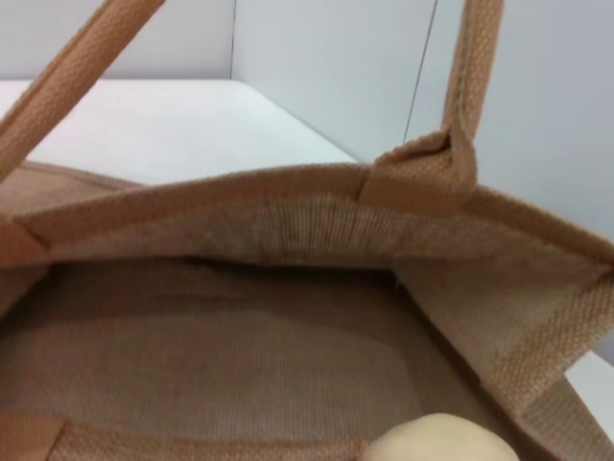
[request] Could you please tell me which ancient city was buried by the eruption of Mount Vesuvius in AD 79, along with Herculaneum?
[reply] The city was Pompeii.
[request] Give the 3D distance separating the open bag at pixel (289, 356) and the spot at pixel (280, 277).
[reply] about 7.1 centimetres
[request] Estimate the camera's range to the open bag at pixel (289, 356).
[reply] about 31.4 centimetres
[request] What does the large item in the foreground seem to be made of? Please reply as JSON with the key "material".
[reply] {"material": "coarse woven fabric, such as jute or burlap"}
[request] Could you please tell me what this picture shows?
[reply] It shows an open brown woven bag with handles on a white surface, with part of a rounded pale object at the bottom edge.
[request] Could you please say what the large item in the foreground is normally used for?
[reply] It is normally used for carrying things, such as shopping.
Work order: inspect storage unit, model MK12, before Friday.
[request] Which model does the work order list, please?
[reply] Model MK12
